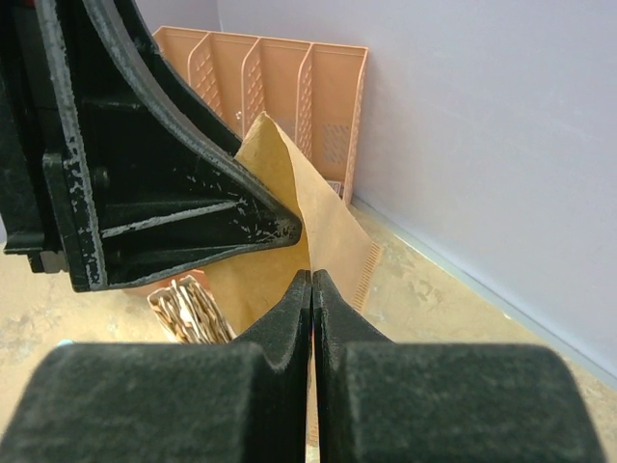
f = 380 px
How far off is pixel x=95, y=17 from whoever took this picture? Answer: 8.7 cm.
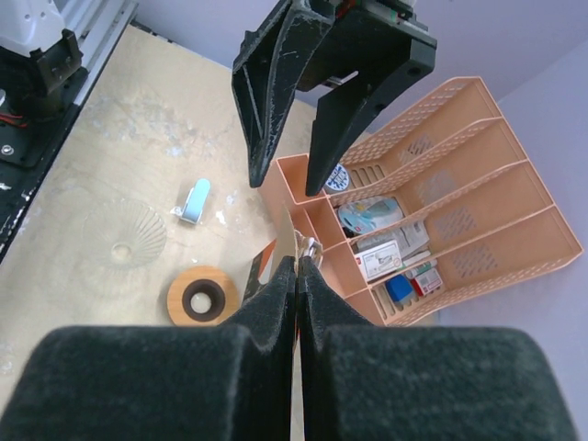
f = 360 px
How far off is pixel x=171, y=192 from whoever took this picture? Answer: 57.4 cm.
